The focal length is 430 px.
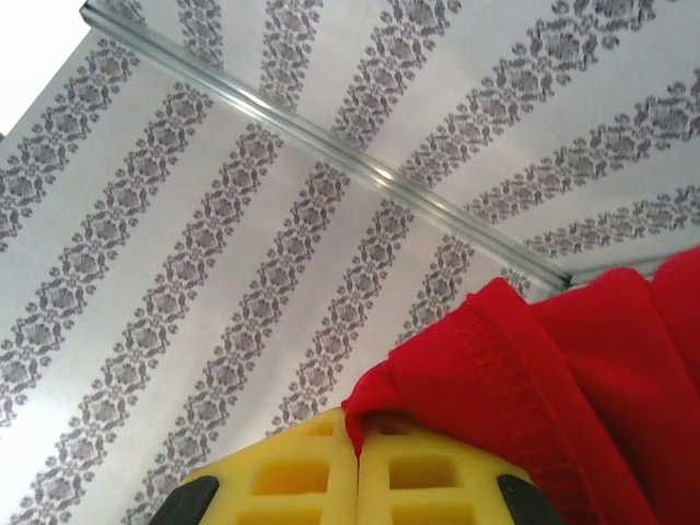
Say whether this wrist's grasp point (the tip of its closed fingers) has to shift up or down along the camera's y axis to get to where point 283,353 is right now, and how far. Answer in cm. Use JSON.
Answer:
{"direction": "down", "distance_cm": 10.8}

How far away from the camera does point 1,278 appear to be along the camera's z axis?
0.620 m

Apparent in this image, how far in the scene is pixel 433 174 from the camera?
2.361ft

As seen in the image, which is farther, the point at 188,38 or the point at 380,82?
the point at 188,38

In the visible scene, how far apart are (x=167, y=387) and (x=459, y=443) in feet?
2.228

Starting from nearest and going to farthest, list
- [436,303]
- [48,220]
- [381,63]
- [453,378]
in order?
1. [453,378]
2. [381,63]
3. [48,220]
4. [436,303]

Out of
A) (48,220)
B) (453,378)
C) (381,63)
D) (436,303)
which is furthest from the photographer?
(436,303)

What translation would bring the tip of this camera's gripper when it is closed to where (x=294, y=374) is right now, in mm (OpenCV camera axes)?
(-92, 142, 618)

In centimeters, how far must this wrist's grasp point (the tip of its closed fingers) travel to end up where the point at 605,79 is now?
46.3

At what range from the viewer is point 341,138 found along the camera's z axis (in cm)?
74.3

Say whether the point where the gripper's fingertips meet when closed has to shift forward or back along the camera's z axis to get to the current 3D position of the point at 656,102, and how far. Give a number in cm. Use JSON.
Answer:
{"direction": "forward", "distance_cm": 32.0}

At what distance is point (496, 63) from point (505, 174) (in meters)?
0.204

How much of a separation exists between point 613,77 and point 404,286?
452 mm

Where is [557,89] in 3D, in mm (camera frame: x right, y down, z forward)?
(220, -189, 453)

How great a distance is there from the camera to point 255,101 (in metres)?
0.725

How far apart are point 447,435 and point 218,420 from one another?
0.673 m

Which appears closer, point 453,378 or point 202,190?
point 453,378

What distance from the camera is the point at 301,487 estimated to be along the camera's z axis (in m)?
0.072

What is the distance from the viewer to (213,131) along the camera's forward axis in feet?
2.371

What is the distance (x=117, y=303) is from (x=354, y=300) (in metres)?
0.377

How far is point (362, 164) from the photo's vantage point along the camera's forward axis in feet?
2.488

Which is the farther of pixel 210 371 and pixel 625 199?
pixel 210 371

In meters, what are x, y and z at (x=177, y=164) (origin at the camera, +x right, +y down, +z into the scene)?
(-0.283, -0.168, 0.702)

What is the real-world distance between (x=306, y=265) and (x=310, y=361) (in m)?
0.162

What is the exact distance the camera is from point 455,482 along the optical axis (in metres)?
0.065

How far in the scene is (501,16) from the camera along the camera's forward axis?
0.407 meters

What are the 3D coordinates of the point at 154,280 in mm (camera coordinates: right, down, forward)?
(-307, 21, 674)
